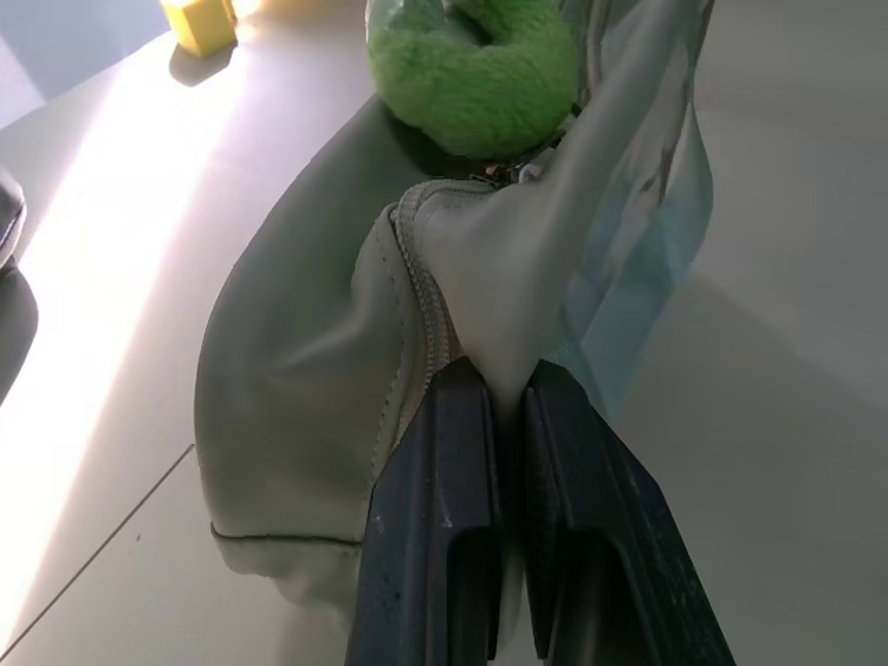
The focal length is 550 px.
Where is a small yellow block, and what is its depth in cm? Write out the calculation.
Position in the image: (200, 21)
Endpoints: (172, 29), (235, 29)
Apparent size = 235 − 172 = 63 px
Real size ≈ 5.5 cm
Depth = focal length × real size / apparent size = 550 × 5.5 / 63 = 48.0 cm
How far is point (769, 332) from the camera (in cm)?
25.4
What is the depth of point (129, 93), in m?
0.47
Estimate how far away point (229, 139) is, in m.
0.41
